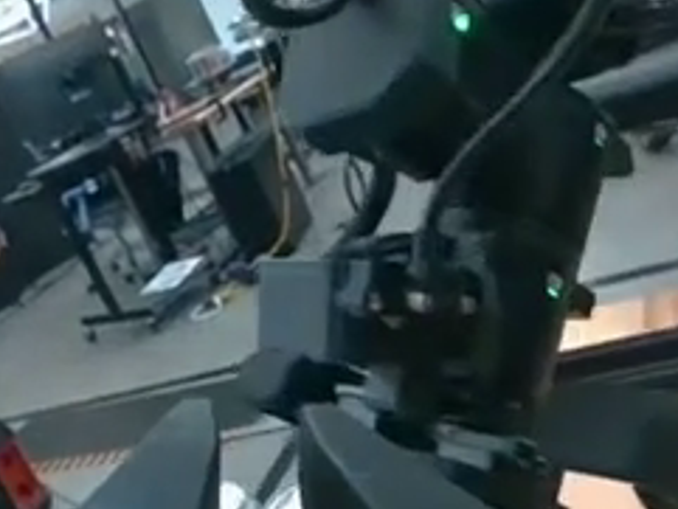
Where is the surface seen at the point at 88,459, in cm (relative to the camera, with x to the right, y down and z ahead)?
(-90.8, 74.7, 319.5)

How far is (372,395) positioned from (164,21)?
16.638 ft

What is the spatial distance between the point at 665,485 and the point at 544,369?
77 millimetres

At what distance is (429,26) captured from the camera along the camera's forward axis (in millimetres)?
276

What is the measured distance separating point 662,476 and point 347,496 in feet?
0.609

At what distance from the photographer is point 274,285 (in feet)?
0.960

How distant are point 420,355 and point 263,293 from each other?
5.3 centimetres

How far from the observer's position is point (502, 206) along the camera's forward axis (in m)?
0.328

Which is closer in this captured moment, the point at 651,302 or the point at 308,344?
the point at 308,344

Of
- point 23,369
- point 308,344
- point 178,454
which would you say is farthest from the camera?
point 23,369

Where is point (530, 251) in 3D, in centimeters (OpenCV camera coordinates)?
(6.2, -0.1, 32.2)

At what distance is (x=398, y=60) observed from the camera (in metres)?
0.276

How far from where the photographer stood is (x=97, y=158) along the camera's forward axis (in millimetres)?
4283

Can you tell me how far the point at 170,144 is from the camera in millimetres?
4575

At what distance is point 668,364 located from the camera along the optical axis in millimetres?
739

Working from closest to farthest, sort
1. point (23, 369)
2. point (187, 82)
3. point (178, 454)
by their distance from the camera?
1. point (178, 454)
2. point (23, 369)
3. point (187, 82)

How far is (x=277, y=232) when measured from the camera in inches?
181.07

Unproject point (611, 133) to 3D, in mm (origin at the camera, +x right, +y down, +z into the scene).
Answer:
(97, -44, 357)

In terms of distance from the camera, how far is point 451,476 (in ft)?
0.986

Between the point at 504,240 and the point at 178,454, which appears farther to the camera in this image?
the point at 504,240

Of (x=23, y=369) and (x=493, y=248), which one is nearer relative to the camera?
(x=493, y=248)

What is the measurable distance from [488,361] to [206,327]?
3.788 meters

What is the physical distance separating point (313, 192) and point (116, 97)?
1.129m
